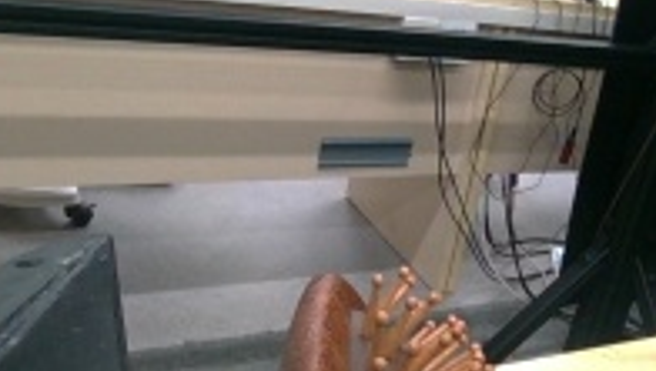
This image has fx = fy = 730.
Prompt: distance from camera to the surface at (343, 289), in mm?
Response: Somewhere near 169 mm.

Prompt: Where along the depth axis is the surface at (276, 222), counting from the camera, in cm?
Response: Approximately 199.4 cm.

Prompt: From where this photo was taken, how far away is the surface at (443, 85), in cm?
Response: I'd say 151.7 cm.

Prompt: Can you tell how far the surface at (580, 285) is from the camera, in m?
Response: Somewhere near 1.449 m.

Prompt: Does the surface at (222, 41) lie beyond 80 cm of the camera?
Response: yes

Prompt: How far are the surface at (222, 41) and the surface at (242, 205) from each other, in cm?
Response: It's about 110.3 cm.

